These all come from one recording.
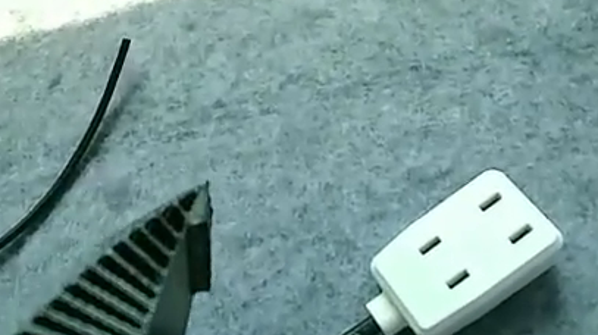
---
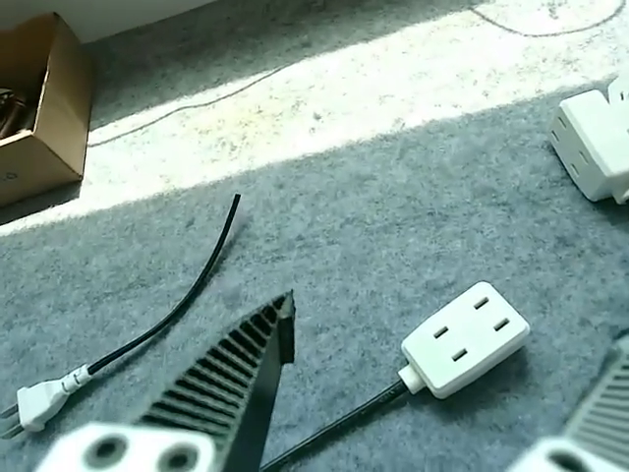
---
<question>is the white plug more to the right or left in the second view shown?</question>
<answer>right</answer>
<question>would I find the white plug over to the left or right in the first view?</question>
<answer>right</answer>
